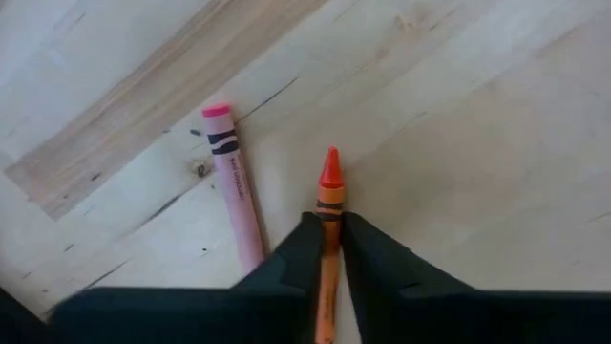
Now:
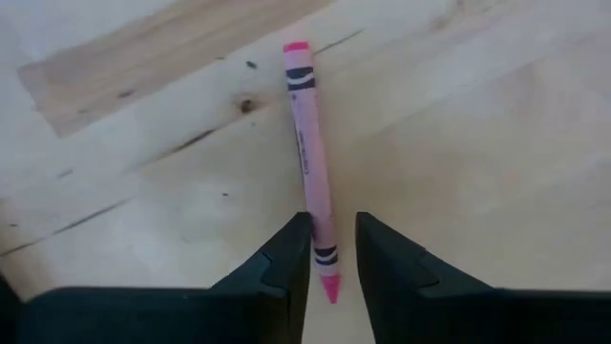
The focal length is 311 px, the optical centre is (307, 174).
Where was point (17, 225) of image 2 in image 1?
[47, 291]
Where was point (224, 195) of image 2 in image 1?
[204, 250]
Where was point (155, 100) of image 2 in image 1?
[120, 178]
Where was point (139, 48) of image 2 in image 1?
[93, 135]
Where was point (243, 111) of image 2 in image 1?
[200, 175]
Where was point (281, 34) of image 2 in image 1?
[215, 99]
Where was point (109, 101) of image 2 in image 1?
[83, 185]
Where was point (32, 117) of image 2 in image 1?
[28, 206]
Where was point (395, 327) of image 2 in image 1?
on the gripper
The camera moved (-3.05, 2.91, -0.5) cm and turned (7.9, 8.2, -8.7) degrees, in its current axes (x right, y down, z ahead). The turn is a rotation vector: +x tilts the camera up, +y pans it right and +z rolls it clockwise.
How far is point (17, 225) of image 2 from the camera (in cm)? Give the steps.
Match in image 1: (47, 291)
Lens distortion: small
Corrected for the turn = (47, 291) rotated by (-7.9, -8.2, 8.7) degrees = (-83, 311)
Parallax in x = -83 - 17 = -100 px
Pixels from centre = -83 - 307 = -390 px
Depth = (focal length * move right - pixels from centre * move ahead) / parallax = (311 * (-3.05) - (-390) * (-0.5)) / (-100) = (-948.55 - 195) / (-100) = -1143.55 / (-100) = 11.4 cm
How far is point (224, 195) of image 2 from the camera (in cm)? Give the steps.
Match in image 1: (204, 250)
Lens distortion: small
Corrected for the turn = (204, 250) rotated by (-7.9, -8.2, 8.7) degrees = (131, 282)
Parallax in x = 131 - 224 = -93 px
Pixels from centre = 131 - 307 = -176 px
Depth = (focal length * move right - pixels from centre * move ahead) / parallax = (311 * (-3.05) - (-176) * (-0.5)) / (-93) = (-948.55 - 88) / (-93) = -1036.55 / (-93) = 11.1 cm
